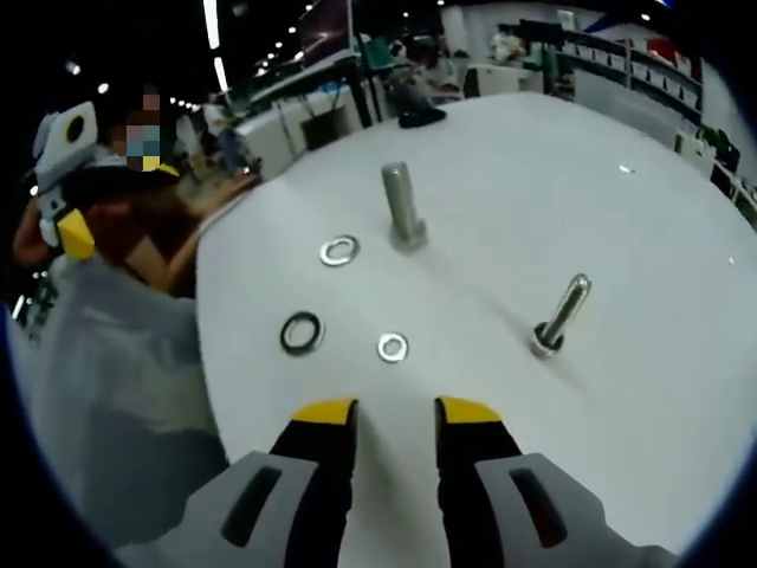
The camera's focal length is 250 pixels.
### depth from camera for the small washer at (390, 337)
15.4 cm

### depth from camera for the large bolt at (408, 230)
18.7 cm

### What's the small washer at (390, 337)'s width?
1.9 cm

